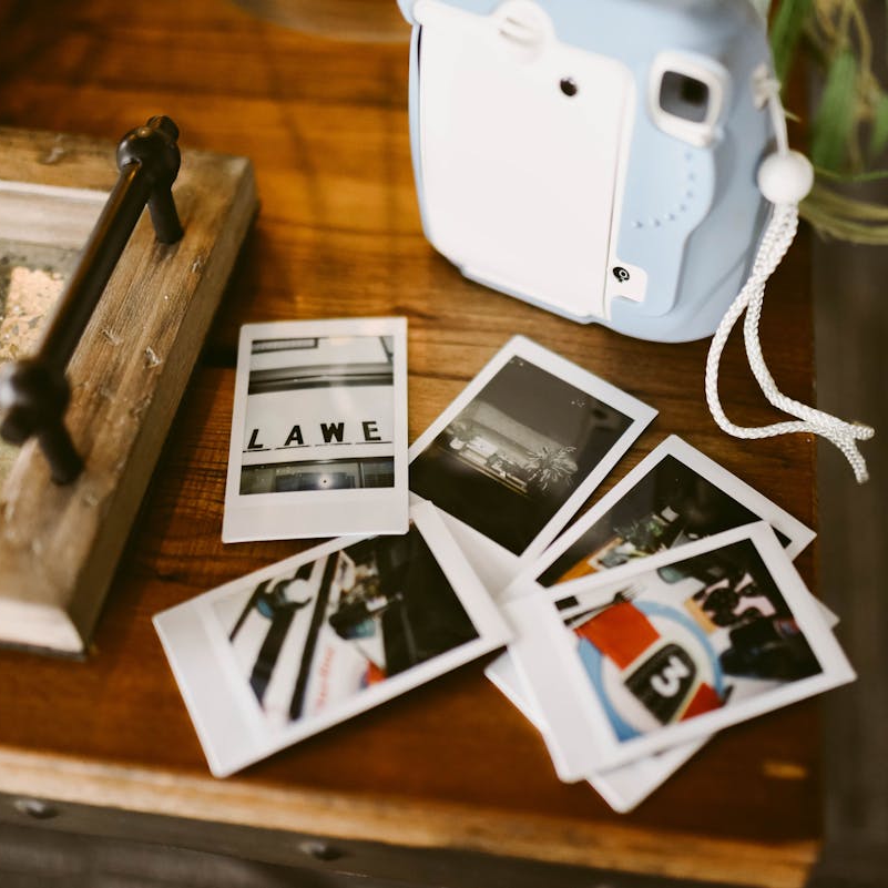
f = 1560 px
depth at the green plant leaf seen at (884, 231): 50.9 centimeters.
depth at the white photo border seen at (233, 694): 42.0 centimeters.
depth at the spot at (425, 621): 43.1 centimeters.
